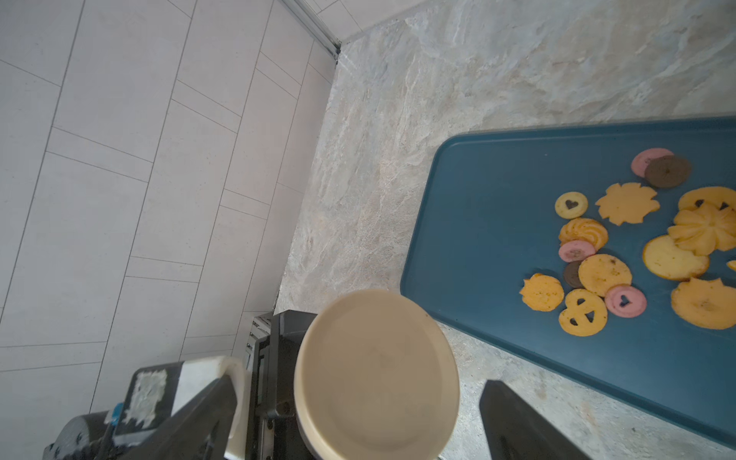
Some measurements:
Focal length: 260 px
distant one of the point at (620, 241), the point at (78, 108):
The point at (78, 108).
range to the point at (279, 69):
24.7 in.
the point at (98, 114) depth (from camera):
17.2 in.
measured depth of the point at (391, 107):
21.0 in.
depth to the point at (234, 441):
6.7 in.
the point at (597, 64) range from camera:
12.8 in.
